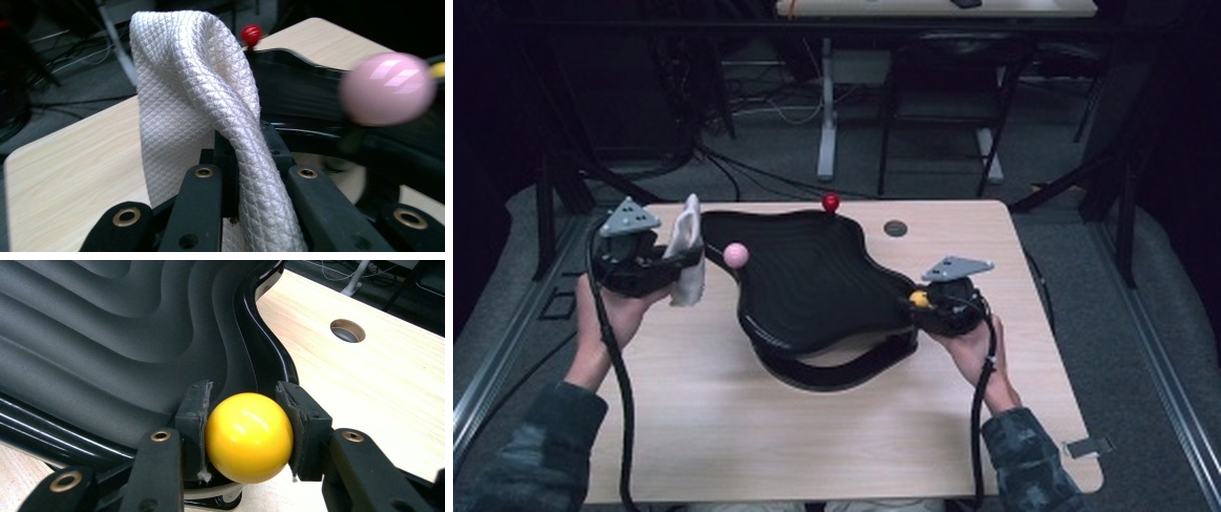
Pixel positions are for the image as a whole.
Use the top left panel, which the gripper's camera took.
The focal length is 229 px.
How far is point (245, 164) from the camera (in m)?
0.074
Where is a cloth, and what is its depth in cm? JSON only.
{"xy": [194, 83], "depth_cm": 8.3}
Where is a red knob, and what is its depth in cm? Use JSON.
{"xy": [251, 34], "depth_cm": 32.8}
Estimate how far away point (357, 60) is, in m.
0.523
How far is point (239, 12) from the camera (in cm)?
199.8
